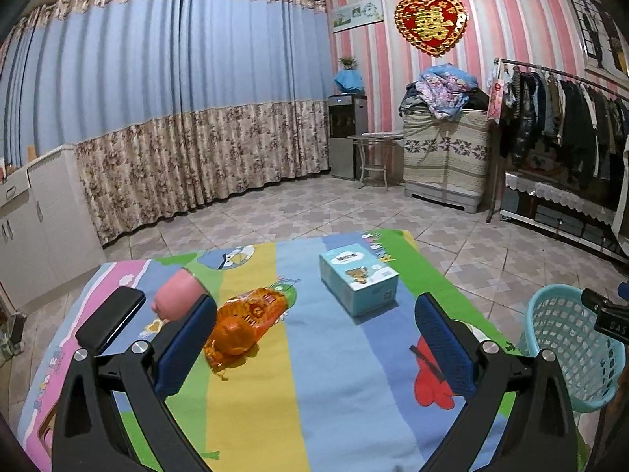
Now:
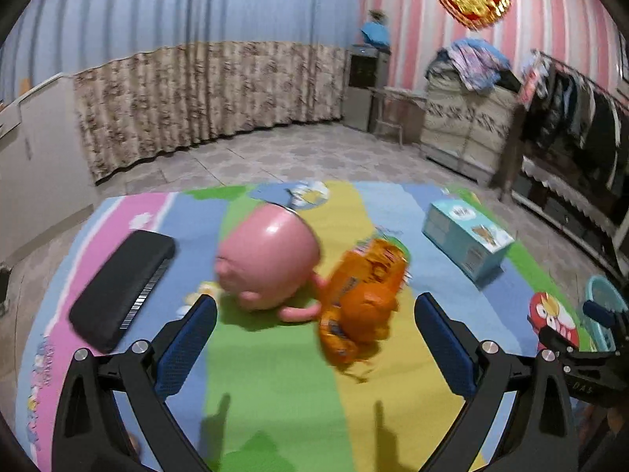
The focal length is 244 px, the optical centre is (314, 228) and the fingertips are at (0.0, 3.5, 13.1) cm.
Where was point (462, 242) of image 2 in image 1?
[338, 283]
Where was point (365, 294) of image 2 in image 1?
[224, 322]
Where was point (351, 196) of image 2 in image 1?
[269, 255]
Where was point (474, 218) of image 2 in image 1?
[357, 260]
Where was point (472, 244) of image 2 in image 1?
[343, 285]
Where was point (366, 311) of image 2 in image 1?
[221, 333]
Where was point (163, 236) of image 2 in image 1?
[137, 290]
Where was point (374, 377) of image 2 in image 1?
[233, 378]
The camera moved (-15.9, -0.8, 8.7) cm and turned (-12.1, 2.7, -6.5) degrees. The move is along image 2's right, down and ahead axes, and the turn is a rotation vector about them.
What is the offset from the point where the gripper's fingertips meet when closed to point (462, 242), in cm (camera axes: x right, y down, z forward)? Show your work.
Match in image 1: (338, 283)
Lens distortion: too large to triangulate
Depth by eye ≈ 24.5 cm
Right of the camera ≈ 17.2 cm
Down from the camera ≈ 1.6 cm
From the fingertips = (right, down, depth) - fingertips = (17.2, 1.6, 24.5) - (0.0, 3.5, 13.1) = (17.2, -1.9, 11.4) cm
Would closing now pinch that exact spot? no
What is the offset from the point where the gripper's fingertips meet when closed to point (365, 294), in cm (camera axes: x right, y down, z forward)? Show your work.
Match in image 1: (224, 322)
Lens distortion: too large to triangulate
Depth by eye ≈ 16.9 cm
Right of the camera ≈ 3.7 cm
Down from the camera ≈ 4.7 cm
From the fingertips = (right, down, depth) - fingertips = (3.7, 4.7, 16.9) - (0.0, 3.5, 13.1) = (3.7, 1.2, 3.8) cm
Would closing now pinch that exact spot? no
